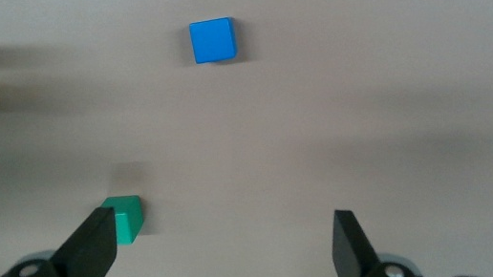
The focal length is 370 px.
In a mirrored copy of the camera image, which side of the green cube near <128, 207> would the blue block near <213, 35> appear on: right or left?
1: left
2: right

1: left

If a scanner read the photo column by column starting from the left, which would it reach first: the blue block near <213, 35> or the green cube near <128, 207>?
1: the green cube
2: the blue block

1: the green cube

In image coordinates where y increases downward, which object has the bigger y value: the blue block near <213, 35> or the green cube near <128, 207>?
1: the blue block
2: the green cube

2: the green cube

